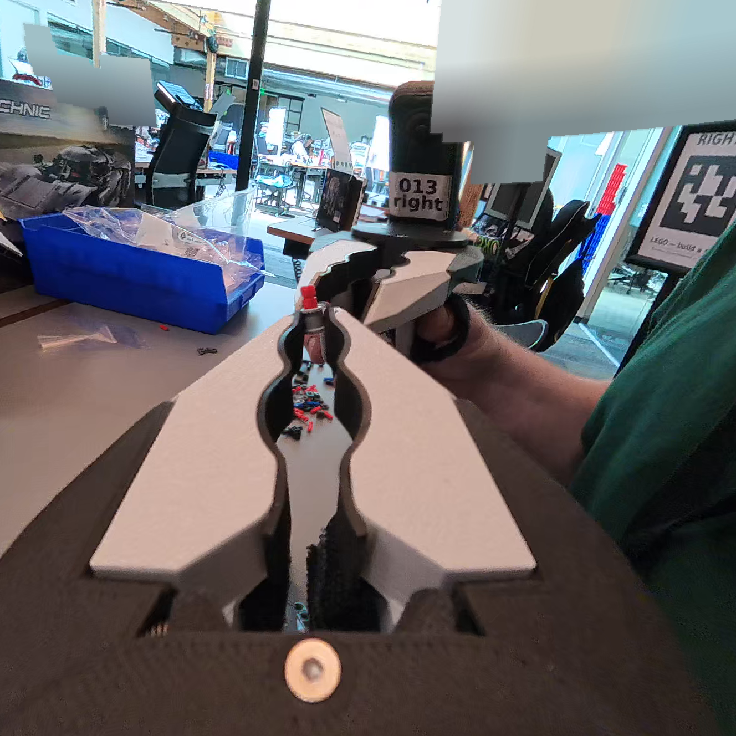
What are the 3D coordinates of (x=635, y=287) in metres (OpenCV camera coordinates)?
(2.884, -0.902, 5.342)

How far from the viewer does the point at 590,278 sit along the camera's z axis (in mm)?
4433

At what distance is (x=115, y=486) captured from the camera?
7.1cm

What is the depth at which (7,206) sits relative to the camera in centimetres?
52.4

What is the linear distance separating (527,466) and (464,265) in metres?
0.16

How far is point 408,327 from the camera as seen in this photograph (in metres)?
0.22

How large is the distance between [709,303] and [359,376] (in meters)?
0.27

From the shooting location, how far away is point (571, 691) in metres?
0.05

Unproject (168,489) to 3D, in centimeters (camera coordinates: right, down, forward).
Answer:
(-3.4, 2.0, 7.2)

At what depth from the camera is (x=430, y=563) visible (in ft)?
0.22

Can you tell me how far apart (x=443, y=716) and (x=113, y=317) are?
64.4 centimetres

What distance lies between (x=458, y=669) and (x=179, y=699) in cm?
3.0

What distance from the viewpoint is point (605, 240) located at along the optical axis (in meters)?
4.38

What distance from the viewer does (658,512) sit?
9.37 inches

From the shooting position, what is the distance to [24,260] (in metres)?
0.57

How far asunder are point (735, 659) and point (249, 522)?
0.21 m

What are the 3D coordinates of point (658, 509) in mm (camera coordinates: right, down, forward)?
(138, 68, 238)

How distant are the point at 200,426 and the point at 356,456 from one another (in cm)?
3.1
